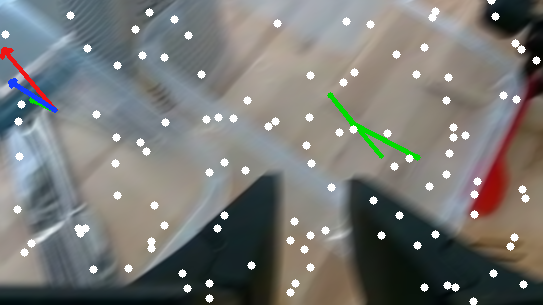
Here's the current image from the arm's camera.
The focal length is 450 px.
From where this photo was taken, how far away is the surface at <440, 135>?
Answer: The surface at <440, 135> has a depth from the camera of 19.4in.
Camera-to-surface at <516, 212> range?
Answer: The depth of the surface at <516, 212> is 18.2in.
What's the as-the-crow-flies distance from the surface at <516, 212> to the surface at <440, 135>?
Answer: The estimated distance from the surface at <440, 135> to the surface at <516, 212> is 4.3in.
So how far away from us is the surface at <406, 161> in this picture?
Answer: The camera is separated from the surface at <406, 161> by 18.7in.
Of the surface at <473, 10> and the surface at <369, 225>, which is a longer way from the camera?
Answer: When the surface at <473, 10> and the surface at <369, 225> are compared by camera distance, the farther is the surface at <473, 10>.
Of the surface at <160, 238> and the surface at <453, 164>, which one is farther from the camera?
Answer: Depth comparison of the surface at <453, 164> and the surface at <160, 238>: the farther is the surface at <453, 164>.
